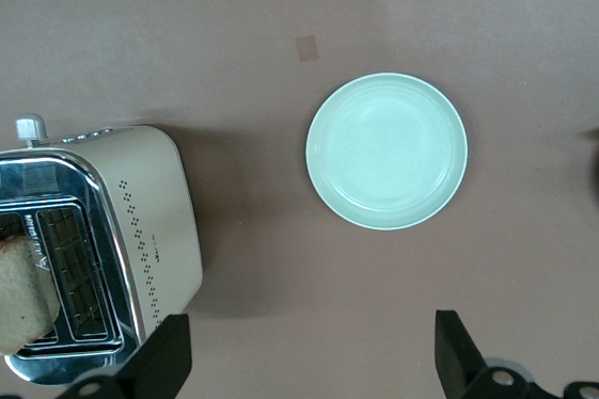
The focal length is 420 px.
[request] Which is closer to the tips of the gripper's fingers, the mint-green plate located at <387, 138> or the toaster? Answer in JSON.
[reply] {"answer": "toaster"}
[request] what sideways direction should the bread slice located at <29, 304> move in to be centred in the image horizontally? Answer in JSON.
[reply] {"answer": "right"}
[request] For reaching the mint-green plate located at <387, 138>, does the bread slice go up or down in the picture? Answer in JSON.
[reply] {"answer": "up"}
